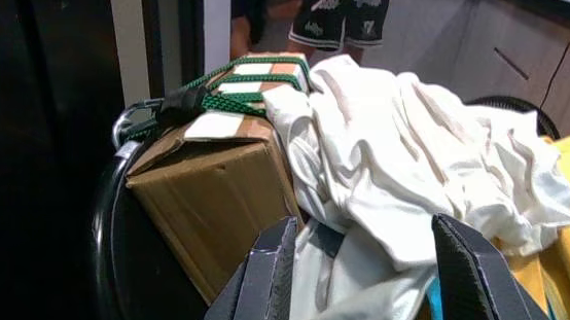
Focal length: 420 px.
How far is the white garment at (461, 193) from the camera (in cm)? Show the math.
Actual span ≈ 16.7 cm
Endpoints: (304, 208), (568, 183)
Apparent span = √((568 - 304)² + (208 - 183)²) = 265 px
Depth = focal length · actual span / apparent span = 420 · 16.7 / 265 = 26.5 cm
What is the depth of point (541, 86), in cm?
102.7
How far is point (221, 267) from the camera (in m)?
0.32
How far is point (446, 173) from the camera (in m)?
0.26
